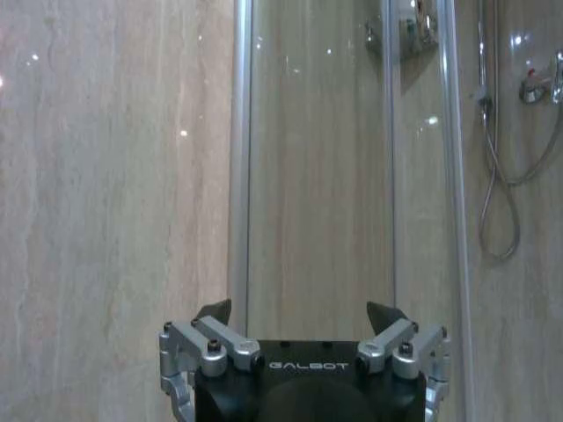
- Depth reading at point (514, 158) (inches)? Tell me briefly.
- Its depth is about 38.9 inches.
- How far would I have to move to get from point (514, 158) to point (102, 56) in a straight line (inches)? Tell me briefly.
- Just about 48.3 inches.
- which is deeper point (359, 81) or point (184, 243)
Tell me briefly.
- My answer is point (184, 243).
